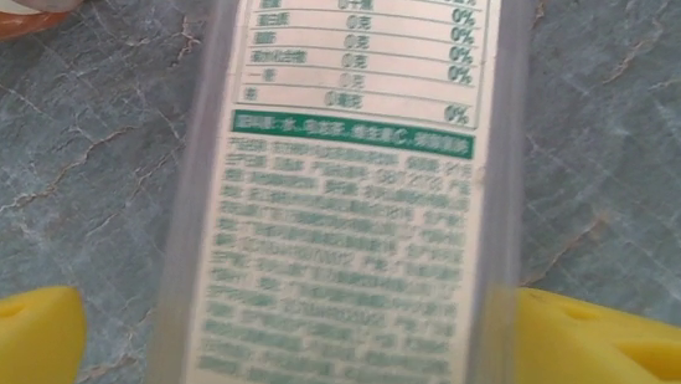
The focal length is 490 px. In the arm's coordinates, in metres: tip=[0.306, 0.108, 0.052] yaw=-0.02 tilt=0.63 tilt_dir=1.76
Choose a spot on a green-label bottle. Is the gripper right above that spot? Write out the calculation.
Green-label bottle: at (360, 119)
Going straight down, the gripper lands at: (292, 310)
Gap right in the image: about 0.014 m
Gap up in the image: about 0.032 m
Image right, in the arm's axes = (cos(yaw), sin(yaw)) = (cos(-0.02), sin(-0.02)) = (1.000, -0.020)
Image up, in the arm's axes = (-sin(yaw), cos(yaw)) = (0.020, 1.000)
Move = gap right * image right + gap up * image up = 0.014 * (1.000, -0.020) + 0.032 * (0.020, 1.000) = (0.015, 0.032) m
New position = tip + move = (0.306, 0.108) + (0.015, 0.032) = (0.321, 0.140) m
Length of the move = sqrt(0.015^2 + 0.032^2) = 0.035 m
Lined up (within 0.02 m)? 0.035 >= 0.02, so no
